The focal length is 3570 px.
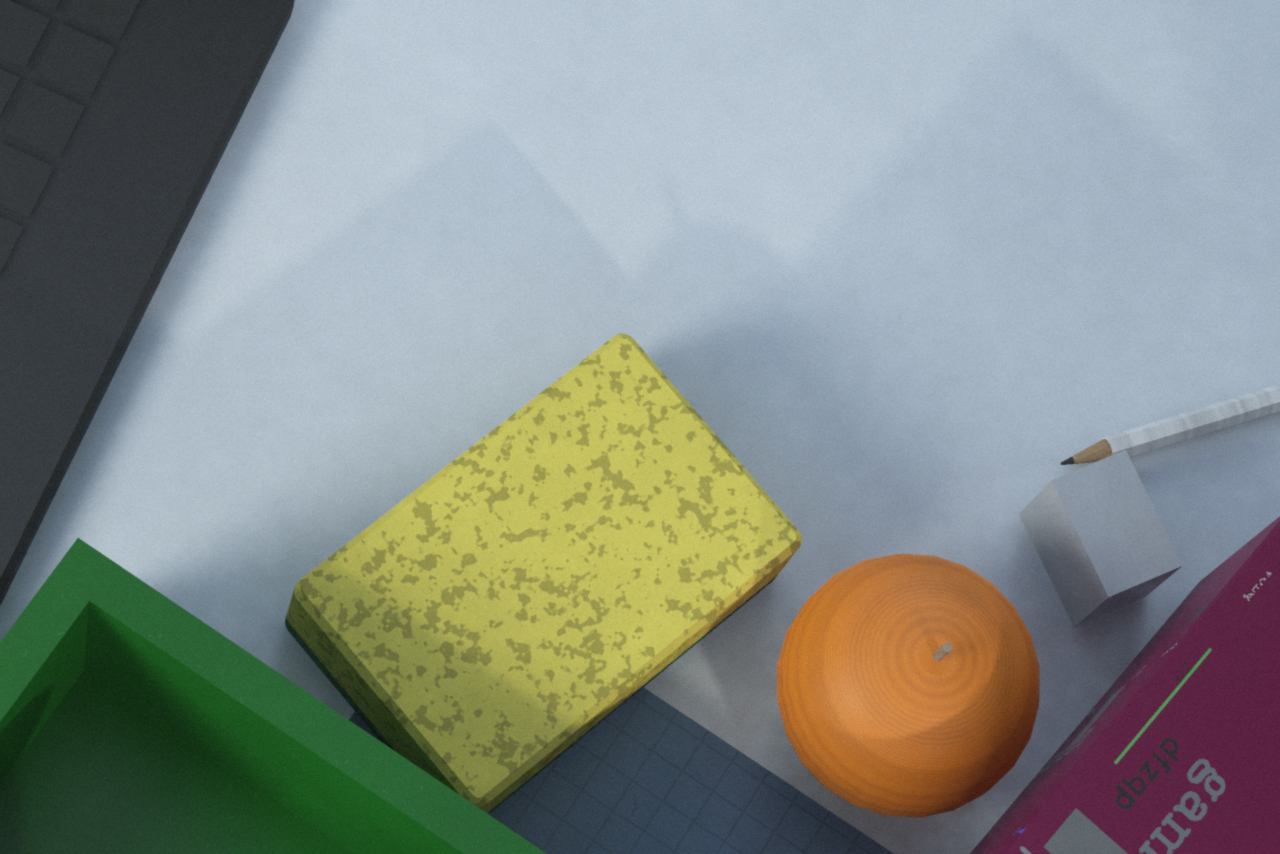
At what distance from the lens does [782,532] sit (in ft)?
3.04

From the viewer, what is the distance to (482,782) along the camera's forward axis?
89.2cm

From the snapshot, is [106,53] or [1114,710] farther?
[106,53]

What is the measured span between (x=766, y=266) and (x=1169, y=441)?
12.1cm

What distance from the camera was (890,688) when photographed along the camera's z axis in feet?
2.92

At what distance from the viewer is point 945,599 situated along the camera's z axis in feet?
2.96

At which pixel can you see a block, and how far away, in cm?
[1100, 538], 94.3 cm

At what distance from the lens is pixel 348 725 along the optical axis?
2.791ft

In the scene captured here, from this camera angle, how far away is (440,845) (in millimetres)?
853

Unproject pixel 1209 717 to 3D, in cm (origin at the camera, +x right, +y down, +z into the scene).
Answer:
(14.1, 7.2, 88.5)

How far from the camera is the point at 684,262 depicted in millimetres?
982

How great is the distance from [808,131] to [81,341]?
0.698ft

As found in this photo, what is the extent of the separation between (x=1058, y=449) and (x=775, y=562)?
104 mm

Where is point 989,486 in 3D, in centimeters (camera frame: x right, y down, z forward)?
(9.6, 1.6, 97.7)

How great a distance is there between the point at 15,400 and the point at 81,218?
0.175 ft

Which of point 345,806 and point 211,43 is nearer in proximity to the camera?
point 345,806

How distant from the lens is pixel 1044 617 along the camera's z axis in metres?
0.97

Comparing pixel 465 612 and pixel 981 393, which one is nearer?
pixel 465 612
